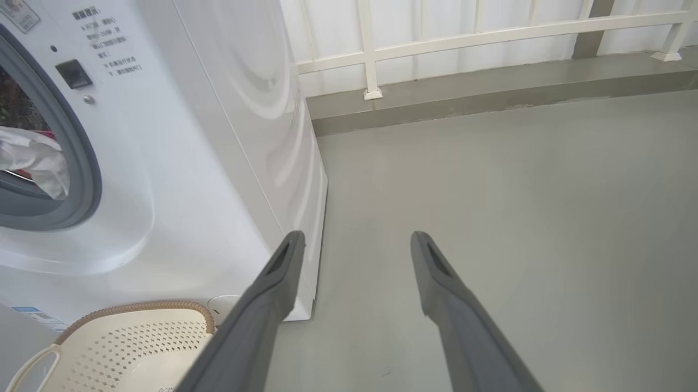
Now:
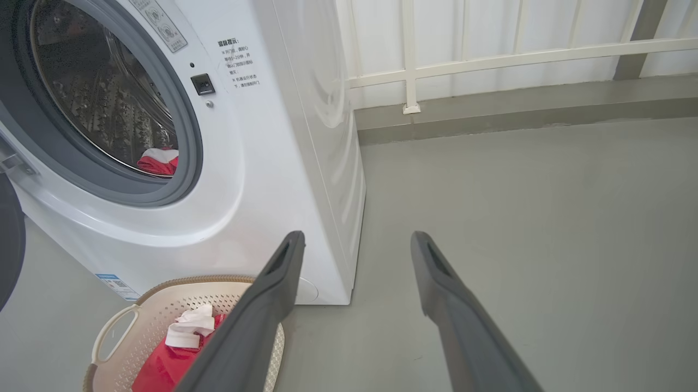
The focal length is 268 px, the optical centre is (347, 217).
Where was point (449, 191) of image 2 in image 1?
[415, 182]
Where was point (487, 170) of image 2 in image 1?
[453, 157]
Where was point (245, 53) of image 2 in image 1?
[113, 28]
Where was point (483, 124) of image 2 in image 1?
[447, 108]
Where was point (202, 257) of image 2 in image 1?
[128, 284]
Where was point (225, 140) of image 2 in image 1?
[120, 145]
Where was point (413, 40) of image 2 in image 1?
[369, 18]
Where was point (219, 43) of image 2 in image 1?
[74, 16]
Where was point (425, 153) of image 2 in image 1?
[389, 141]
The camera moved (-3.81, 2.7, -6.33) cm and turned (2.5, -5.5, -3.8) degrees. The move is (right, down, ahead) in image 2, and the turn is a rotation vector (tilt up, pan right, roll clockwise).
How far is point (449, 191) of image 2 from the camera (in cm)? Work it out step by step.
In image 1: (415, 182)
Lens distortion: small
Corrected for the turn = (415, 182) rotated by (-2.5, 5.5, 3.8) degrees = (445, 199)
Parallax in y = 199 − 191 = 8 px, too small to triangulate
Estimated depth ≈ 83.4 cm
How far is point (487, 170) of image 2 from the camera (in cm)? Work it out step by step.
In image 1: (453, 157)
Lens distortion: small
Corrected for the turn = (453, 157) rotated by (-2.5, 5.5, 3.8) degrees = (487, 175)
Parallax in y = 175 − 170 = 5 px, too small to triangulate
Estimated depth ≈ 88.6 cm
